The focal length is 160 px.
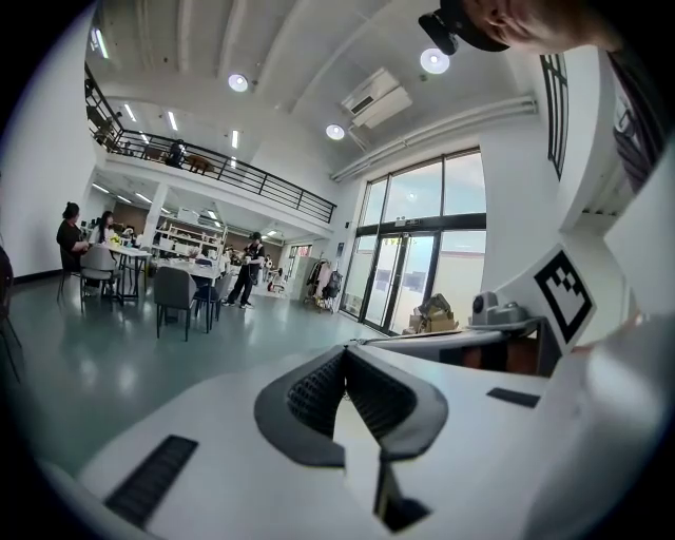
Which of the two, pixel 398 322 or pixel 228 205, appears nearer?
pixel 398 322

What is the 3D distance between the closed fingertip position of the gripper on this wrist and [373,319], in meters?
3.951

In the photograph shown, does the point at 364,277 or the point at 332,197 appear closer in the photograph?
the point at 364,277

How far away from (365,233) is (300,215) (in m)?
2.083

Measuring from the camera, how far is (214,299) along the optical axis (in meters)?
1.695

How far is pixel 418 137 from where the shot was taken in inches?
112.86

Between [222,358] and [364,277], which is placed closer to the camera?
[222,358]

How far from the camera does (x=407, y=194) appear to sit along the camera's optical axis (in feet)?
11.883

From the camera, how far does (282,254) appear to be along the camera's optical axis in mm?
7903

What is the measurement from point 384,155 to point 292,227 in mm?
3485

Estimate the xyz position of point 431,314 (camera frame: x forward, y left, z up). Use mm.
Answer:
(2087, -1330, -668)

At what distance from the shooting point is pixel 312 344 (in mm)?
2270

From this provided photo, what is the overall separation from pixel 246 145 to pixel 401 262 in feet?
22.811

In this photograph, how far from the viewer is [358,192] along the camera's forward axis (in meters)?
4.703

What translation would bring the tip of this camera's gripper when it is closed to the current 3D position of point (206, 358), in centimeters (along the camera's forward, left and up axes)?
(103.9, 130.8, -81.1)

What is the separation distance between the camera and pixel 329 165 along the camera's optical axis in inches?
208.95

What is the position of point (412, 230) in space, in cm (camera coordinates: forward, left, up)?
(329.4, -160.2, 85.7)

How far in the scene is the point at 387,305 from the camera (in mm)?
3527

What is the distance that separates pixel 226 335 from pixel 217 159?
16.761 feet

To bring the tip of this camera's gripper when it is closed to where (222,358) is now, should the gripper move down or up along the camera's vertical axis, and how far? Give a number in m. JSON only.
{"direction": "down", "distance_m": 0.842}

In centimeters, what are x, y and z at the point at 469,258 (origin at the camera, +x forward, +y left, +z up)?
(238.6, -231.1, 18.2)

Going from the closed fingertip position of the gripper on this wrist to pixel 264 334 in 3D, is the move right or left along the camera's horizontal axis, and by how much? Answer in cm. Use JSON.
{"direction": "left", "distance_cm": 112.9}

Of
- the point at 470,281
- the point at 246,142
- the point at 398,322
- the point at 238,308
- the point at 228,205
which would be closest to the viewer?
the point at 470,281

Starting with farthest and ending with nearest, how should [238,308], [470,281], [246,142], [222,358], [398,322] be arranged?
[246,142]
[398,322]
[238,308]
[470,281]
[222,358]

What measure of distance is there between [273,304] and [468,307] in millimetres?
4289

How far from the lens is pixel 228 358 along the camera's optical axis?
130.0 cm

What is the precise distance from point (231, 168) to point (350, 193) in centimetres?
382.1
